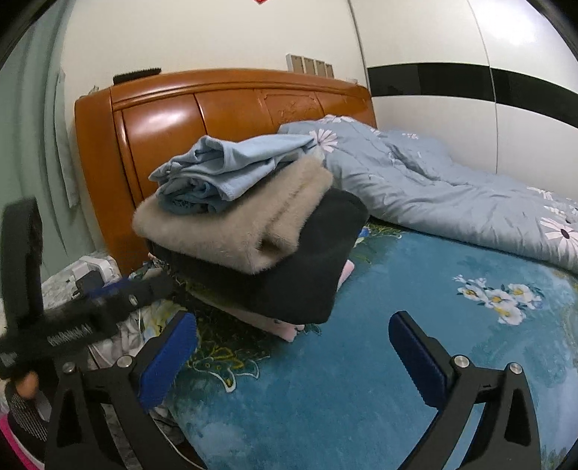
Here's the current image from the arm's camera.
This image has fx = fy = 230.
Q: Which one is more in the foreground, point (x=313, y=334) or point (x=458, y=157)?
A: point (x=313, y=334)
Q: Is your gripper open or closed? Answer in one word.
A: Open
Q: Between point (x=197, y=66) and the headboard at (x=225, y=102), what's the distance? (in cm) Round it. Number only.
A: 29
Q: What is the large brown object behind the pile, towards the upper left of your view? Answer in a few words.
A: A bed's headboard
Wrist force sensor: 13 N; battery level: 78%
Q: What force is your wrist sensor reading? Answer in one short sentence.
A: My wrist force sensor reads 13 N.
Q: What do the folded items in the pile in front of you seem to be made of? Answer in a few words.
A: Soft fabric
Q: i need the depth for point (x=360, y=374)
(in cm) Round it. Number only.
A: 25
